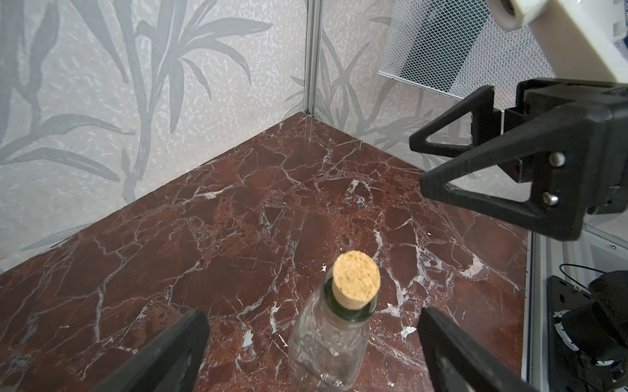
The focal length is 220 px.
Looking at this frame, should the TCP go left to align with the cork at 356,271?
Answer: nope
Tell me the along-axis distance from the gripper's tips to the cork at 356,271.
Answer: 1.6 centimeters
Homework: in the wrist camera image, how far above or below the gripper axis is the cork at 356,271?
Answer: 1.0 centimeters up
